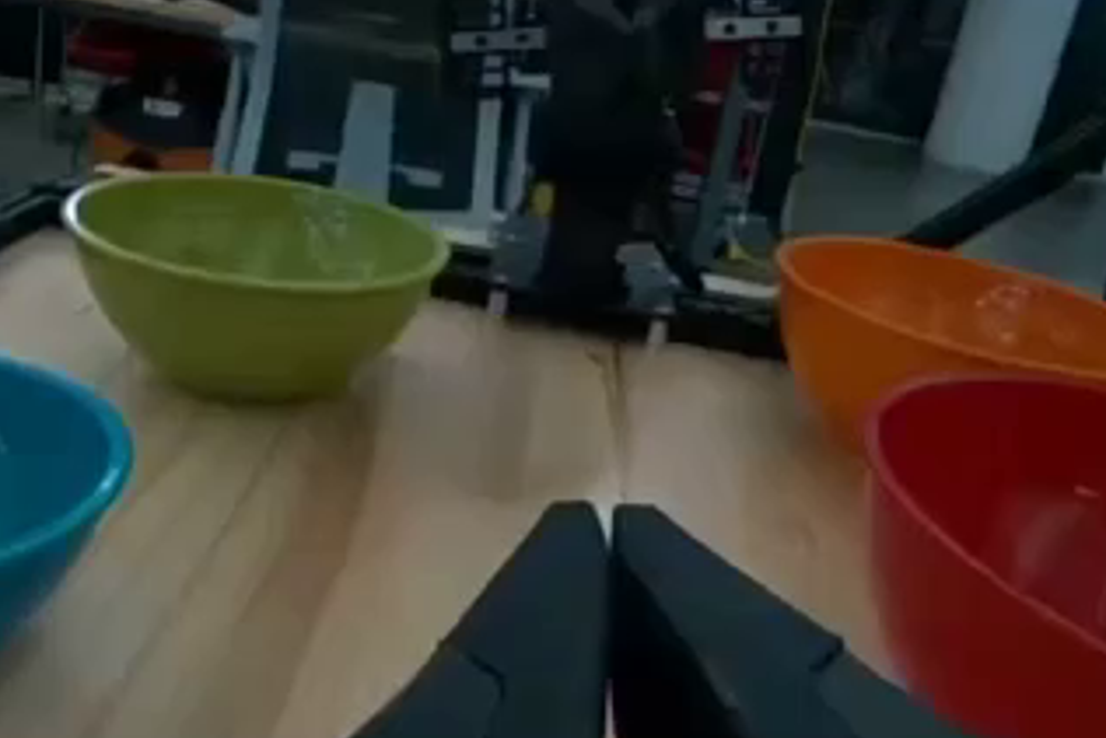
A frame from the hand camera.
[request] If a curtain were drawn across the photo starting from the left edge, would the orange bowl located at x=946, y=306 be hidden before the centre is?
Options: yes | no
[reply] no
[request] If this picture were projected onto a translucent screen, which side would the green bowl located at x=215, y=281 be on for someone watching from behind it: left or right?
Options: right | left
[reply] right
